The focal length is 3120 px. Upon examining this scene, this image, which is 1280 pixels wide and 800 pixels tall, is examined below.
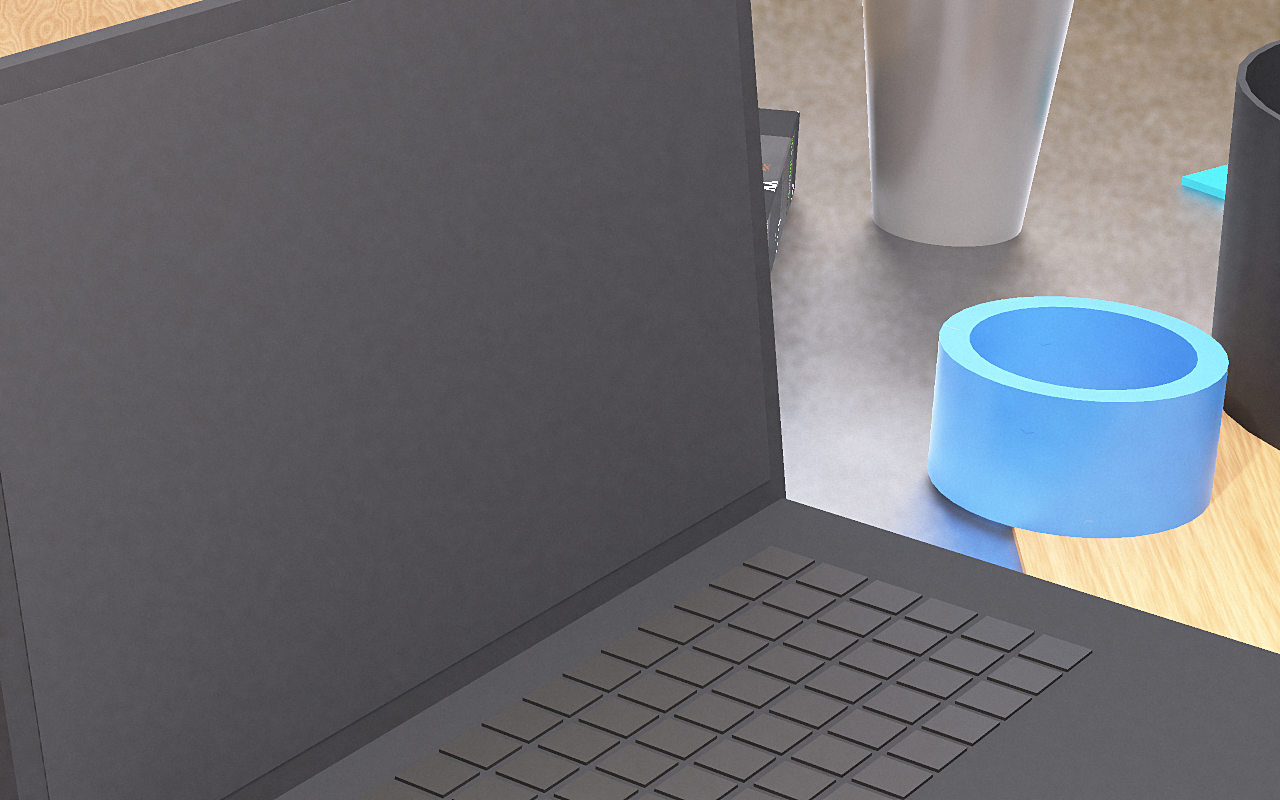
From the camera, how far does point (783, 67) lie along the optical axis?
59.71 inches

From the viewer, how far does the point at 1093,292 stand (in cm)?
124.2

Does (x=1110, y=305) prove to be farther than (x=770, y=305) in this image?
Yes

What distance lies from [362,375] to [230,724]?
0.323ft

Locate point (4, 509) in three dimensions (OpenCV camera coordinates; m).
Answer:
(-0.147, 0.025, 0.721)

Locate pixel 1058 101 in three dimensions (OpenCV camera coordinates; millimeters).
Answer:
(199, -142, 1486)

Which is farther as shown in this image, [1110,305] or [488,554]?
[1110,305]

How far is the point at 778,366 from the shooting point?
1151 millimetres

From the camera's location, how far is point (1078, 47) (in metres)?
1.576

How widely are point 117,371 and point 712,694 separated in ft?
0.706

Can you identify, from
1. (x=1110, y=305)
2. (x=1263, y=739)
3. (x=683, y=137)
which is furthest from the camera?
(x=1110, y=305)

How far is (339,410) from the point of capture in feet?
2.677

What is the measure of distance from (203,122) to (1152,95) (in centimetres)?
82.4

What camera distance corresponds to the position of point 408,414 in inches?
33.07

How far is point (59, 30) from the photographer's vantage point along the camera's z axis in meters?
2.889

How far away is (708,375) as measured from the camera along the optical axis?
3.151 ft

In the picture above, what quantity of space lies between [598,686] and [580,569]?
0.049 meters

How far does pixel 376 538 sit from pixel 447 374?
51mm

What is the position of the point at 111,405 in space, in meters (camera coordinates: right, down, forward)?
(-0.126, 0.001, 0.746)

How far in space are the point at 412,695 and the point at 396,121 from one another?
0.517 ft

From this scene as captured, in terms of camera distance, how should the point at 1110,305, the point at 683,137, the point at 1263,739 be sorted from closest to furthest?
the point at 1263,739 < the point at 683,137 < the point at 1110,305

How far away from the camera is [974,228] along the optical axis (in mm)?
1282
